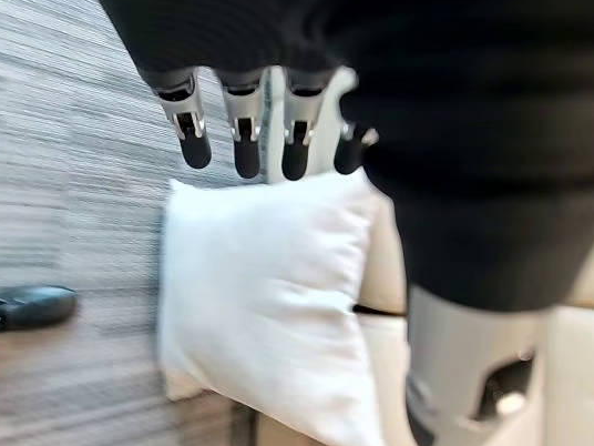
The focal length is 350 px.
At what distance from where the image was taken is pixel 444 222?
6.1cm

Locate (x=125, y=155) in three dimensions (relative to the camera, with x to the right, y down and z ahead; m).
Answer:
(-0.274, -0.107, 0.558)

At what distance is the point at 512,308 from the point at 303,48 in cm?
6.5

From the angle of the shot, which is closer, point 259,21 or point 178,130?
point 259,21

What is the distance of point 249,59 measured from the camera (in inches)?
3.31

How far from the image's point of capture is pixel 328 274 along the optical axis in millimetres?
447

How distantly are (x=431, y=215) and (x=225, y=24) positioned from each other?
0.187 ft

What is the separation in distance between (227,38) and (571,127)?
0.220ft

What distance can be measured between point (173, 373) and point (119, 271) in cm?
20.5

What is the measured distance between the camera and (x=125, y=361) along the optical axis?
563 mm

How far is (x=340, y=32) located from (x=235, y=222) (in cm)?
48.0

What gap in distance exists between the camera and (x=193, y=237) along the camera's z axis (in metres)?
0.580

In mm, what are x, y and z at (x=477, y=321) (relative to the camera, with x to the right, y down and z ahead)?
(34, 19, 66)

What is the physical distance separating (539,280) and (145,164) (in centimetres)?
60.0

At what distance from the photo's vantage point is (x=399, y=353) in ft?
1.599

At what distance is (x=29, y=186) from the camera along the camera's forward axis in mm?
486

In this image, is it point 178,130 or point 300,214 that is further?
point 300,214

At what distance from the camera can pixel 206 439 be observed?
0.662 m

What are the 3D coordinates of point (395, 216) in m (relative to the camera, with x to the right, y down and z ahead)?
(0.020, -0.001, 0.072)

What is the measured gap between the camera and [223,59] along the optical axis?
86mm

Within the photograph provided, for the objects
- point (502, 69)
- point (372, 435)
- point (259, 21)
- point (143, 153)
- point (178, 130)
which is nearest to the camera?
point (502, 69)

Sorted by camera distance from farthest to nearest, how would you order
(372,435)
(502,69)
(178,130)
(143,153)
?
(143,153) → (372,435) → (178,130) → (502,69)

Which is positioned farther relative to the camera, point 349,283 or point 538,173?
point 349,283
